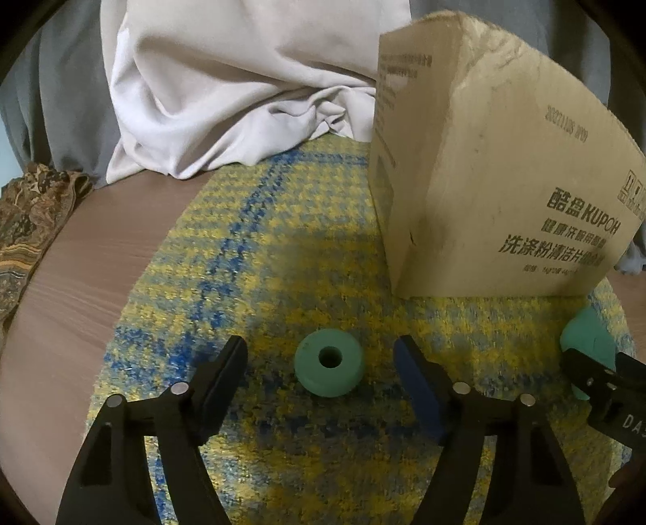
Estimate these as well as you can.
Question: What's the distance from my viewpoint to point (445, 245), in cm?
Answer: 10.9 cm

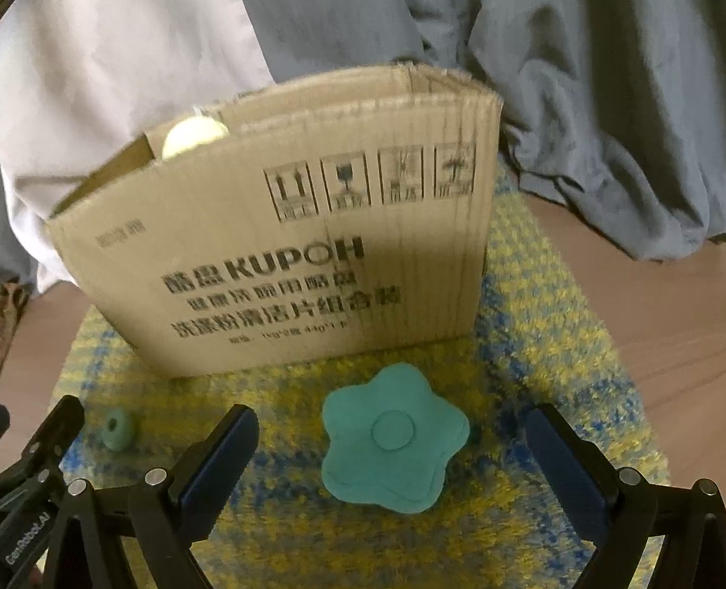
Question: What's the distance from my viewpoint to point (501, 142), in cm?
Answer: 38.2 cm

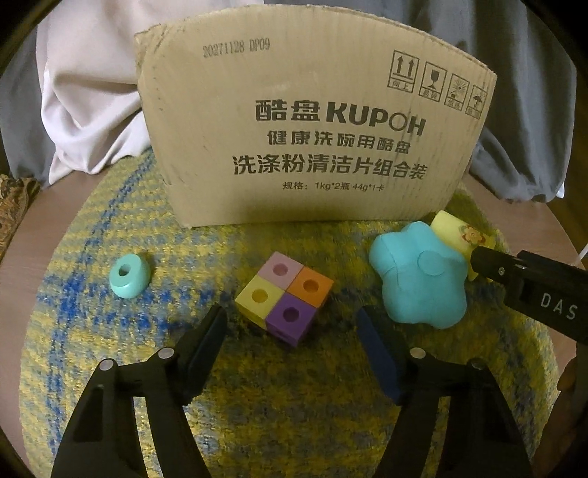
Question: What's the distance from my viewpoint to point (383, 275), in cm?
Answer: 13.1 cm

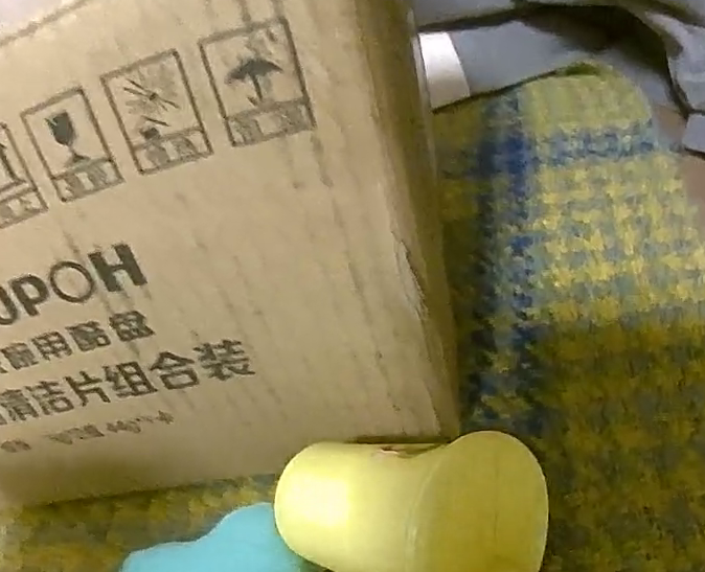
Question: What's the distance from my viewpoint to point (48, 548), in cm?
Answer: 20.3 cm

